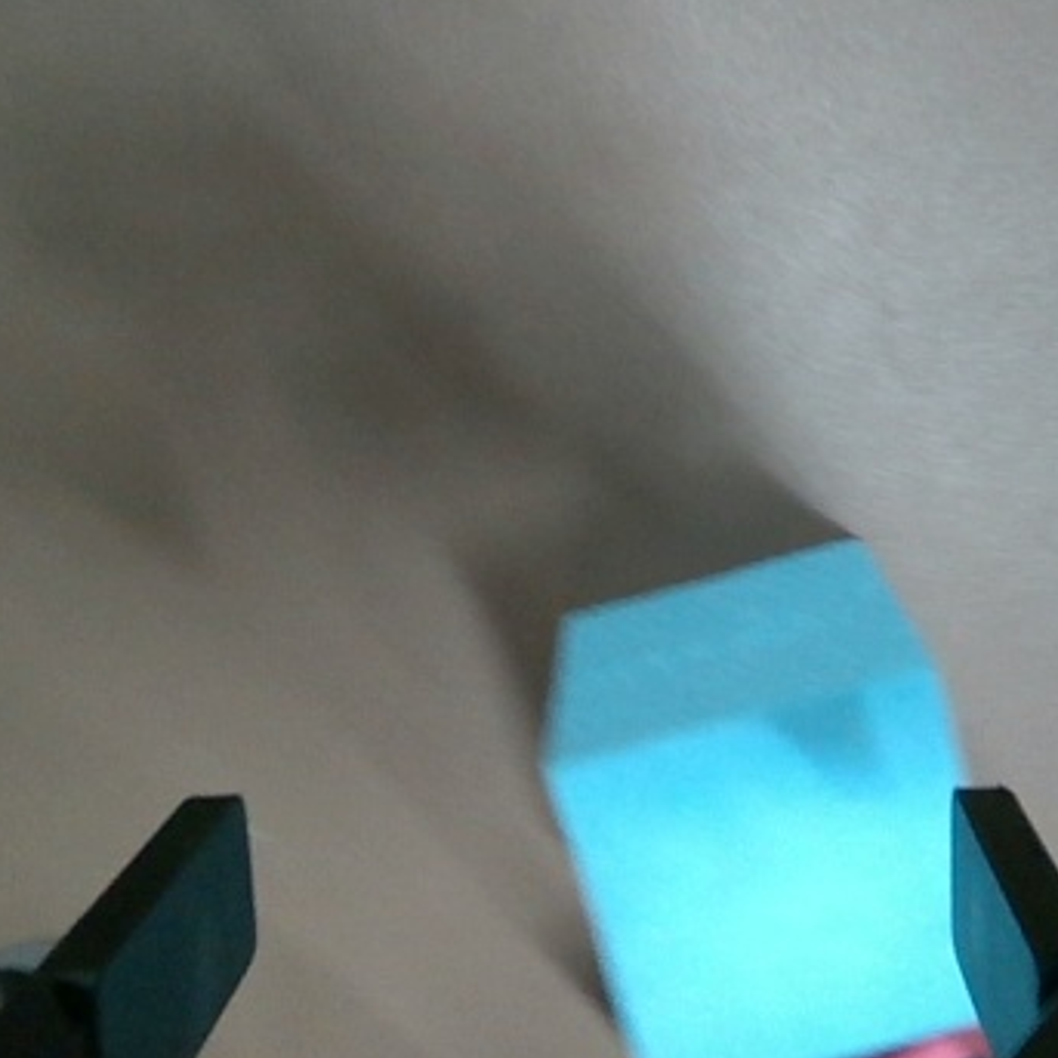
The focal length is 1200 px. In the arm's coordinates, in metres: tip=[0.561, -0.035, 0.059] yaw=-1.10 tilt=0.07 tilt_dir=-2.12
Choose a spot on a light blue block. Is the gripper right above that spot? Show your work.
Light blue block: at (754, 766)
Where the gripper would land: (605, 776)
Gap right in the image ≈ 0.022 m
Gap up in the image ≈ 0.001 m
Image right, in the arm's axes = (cos(yaw), sin(yaw)) = (cos(-1.10), sin(-1.10)) = (0.454, -0.891)
Image up, in the arm's axes = (-sin(yaw), cos(yaw)) = (0.891, 0.454)
Move = gap right * image right + gap up * image up = 0.022 * (0.454, -0.891) + 0.001 * (0.891, 0.454) = (0.011, -0.019) m
Goal = tip + move = (0.561, -0.035) + (0.011, -0.019) = (0.572, -0.054) m
Length of the move = sqrt(0.011^2 + (-0.019)^2) = 0.022 m
Lined up (within 0.02 m)? 0.022 >= 0.02, so no
